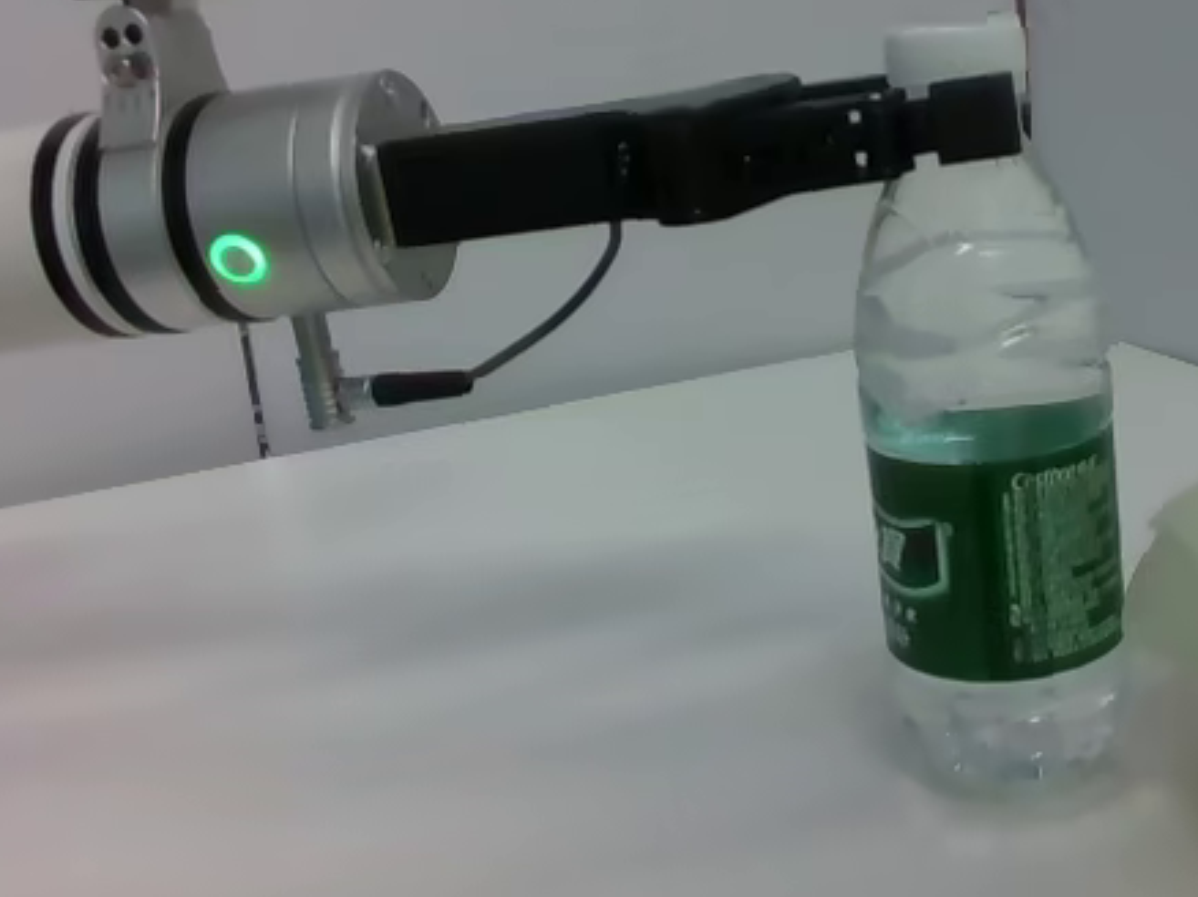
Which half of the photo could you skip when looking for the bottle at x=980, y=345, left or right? Left
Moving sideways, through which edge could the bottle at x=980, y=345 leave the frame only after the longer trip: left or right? Left
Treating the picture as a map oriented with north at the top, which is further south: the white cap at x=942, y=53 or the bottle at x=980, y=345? The bottle
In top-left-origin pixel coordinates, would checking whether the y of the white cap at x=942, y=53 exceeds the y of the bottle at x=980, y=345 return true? No
